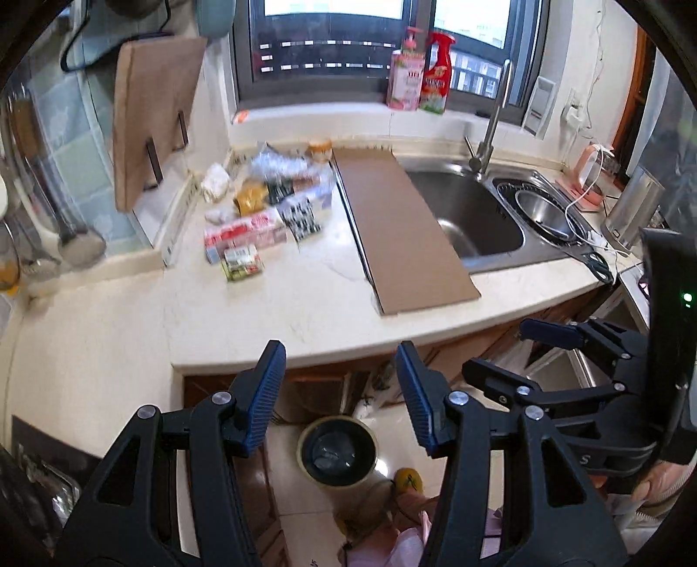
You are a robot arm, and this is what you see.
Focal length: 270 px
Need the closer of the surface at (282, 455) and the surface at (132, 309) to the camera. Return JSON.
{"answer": "surface at (132, 309)"}
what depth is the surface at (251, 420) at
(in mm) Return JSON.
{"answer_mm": 72}
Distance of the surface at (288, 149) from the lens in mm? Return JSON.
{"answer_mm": 684}
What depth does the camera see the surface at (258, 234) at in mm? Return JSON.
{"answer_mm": 428}
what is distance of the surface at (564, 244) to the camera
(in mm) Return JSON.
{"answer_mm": 539}
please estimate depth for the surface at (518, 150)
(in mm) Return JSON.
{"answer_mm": 813}
